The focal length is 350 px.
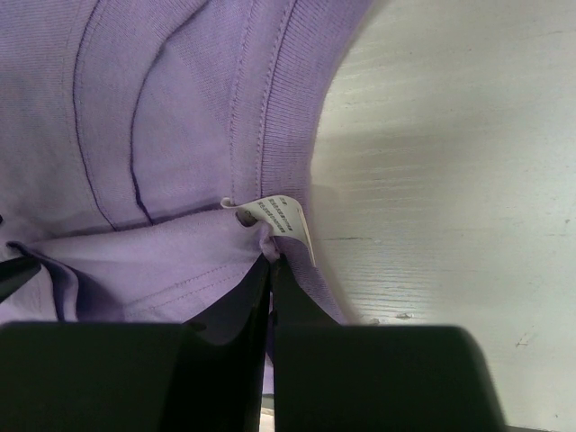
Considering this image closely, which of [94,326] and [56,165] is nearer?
[94,326]

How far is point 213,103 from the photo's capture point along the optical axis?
0.357 ft

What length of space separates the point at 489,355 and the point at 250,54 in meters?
0.16

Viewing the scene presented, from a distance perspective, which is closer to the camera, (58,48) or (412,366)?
(412,366)

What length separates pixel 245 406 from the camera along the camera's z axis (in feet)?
0.21

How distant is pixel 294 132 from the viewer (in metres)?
0.11

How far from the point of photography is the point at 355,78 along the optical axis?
0.309 ft

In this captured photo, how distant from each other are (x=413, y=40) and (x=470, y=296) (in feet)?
0.33

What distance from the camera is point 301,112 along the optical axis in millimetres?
104

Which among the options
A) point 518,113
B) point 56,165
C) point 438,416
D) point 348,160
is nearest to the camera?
point 438,416

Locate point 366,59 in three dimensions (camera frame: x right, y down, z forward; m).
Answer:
(0.020, -0.042, 0.090)

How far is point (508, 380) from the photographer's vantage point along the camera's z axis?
6.82 inches

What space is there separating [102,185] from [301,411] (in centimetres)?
13.9

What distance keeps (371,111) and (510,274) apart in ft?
0.27

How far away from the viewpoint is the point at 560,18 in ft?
0.25

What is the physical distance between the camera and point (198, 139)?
0.390 ft

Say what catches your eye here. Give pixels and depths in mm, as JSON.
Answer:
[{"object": "tag", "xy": [286, 220], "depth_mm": 128}, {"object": "purple shirt", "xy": [163, 108], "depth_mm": 114}]

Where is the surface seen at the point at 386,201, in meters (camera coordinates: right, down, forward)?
(0.033, -0.007, 0.118)
